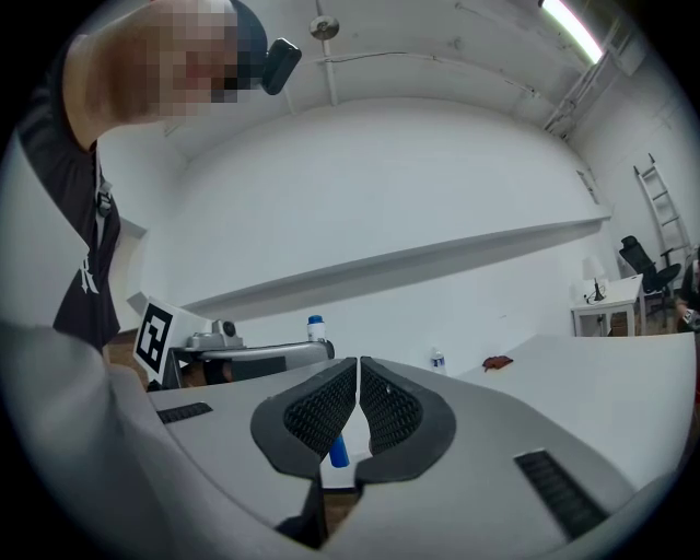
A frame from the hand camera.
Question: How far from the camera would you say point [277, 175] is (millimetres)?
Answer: It's 810 mm away.

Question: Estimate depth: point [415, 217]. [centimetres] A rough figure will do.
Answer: Around 73 cm.

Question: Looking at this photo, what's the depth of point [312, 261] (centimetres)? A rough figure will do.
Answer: It's about 70 cm away.

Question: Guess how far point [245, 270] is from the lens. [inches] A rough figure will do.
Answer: It's 28 in away.

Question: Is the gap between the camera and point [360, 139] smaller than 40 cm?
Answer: nope

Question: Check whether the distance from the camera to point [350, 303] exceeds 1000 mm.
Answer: nope

